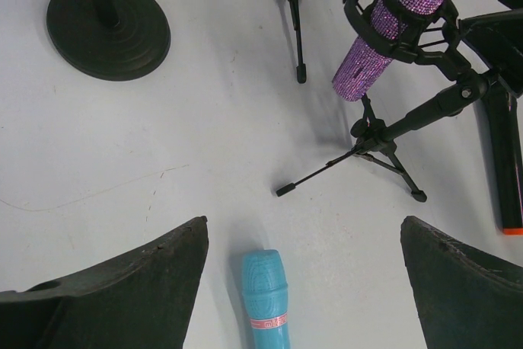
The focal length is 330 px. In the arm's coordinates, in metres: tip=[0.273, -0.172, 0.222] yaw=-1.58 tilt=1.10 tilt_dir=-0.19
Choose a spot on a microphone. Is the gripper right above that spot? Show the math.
Microphone: pixel (263, 272)
Where the gripper would land: (239, 240)
Error right in the image ≈ 0.018 m
Error up in the image ≈ -0.031 m
Image right, in the arm's axes = (cos(yaw), sin(yaw)) = (cos(-1.58), sin(-1.58)) = (-0.009, -1.000)
Image up, in the arm's axes = (-sin(yaw), cos(yaw)) = (1.000, -0.009)
Move = error right * image right + error up * image up = 0.018 * (-0.009, -1.000) + (-0.031) * (1.000, -0.009) = (-0.031, -0.018) m
Goal = tip + move = (0.273, -0.172) + (-0.031, -0.018) = (0.242, -0.190) m
Length of the move = sqrt((-0.031)^2 + (-0.018)^2) = 0.036 m
Lined up (within 0.02 m)? 0.036 >= 0.02, so no
